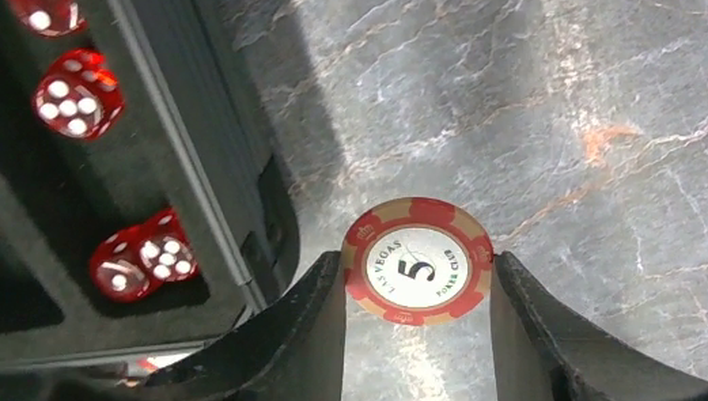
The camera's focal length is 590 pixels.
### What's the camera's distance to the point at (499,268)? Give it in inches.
4.9in

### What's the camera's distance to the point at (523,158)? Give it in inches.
7.7in

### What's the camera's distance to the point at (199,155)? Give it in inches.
6.3in

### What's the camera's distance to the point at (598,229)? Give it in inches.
8.1in

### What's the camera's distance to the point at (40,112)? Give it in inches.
6.5in

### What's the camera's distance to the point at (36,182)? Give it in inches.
7.1in

